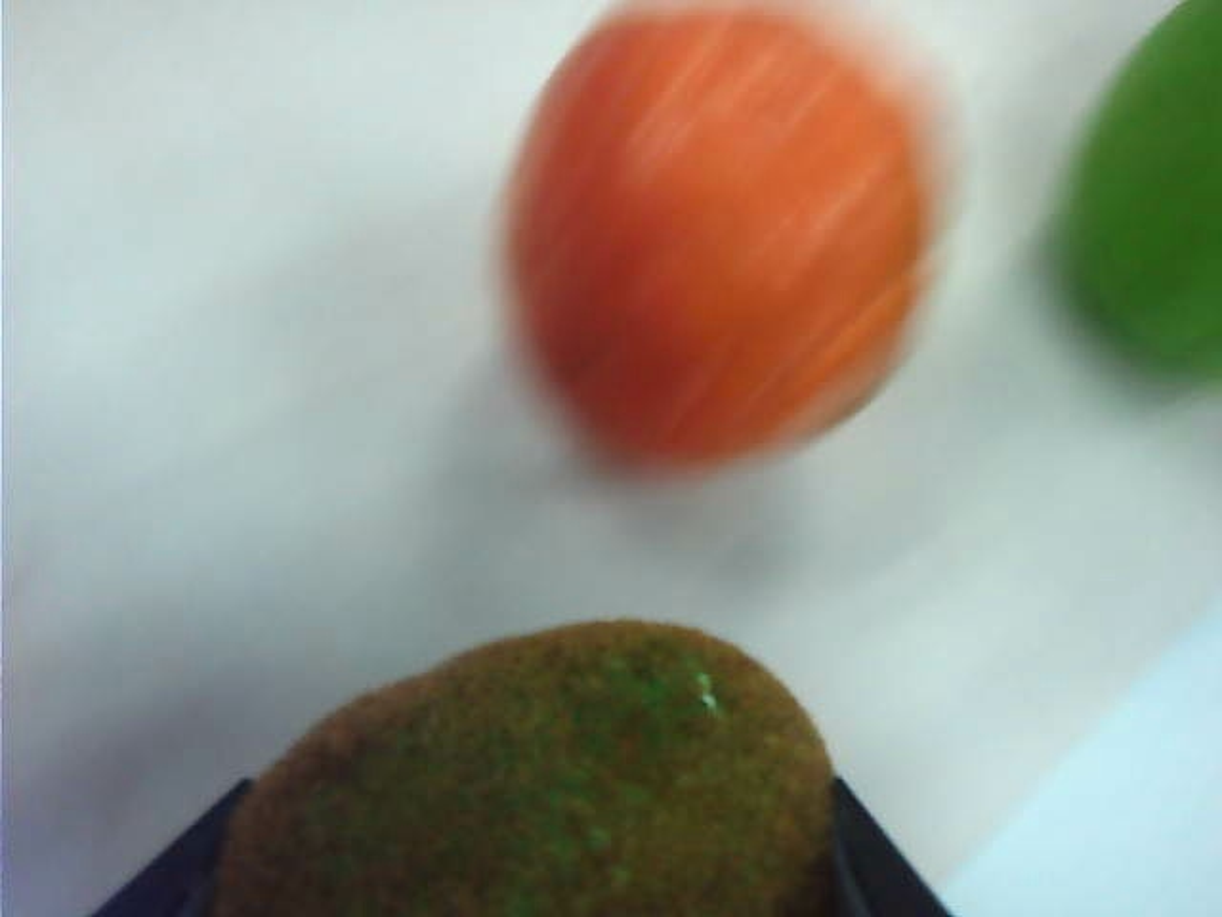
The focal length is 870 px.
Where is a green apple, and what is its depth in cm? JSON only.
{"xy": [1158, 211], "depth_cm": 15.7}
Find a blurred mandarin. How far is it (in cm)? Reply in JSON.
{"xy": [722, 239], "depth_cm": 11.3}
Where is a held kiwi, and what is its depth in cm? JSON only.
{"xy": [537, 793], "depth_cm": 8.4}
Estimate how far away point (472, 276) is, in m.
0.185
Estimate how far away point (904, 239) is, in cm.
12.7
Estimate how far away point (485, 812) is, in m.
0.082
